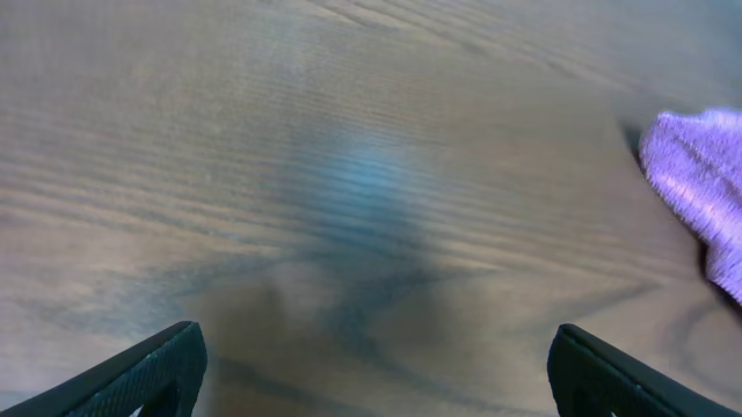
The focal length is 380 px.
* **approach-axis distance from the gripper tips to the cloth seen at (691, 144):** 7.9 inches.
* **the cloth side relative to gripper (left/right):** Right.
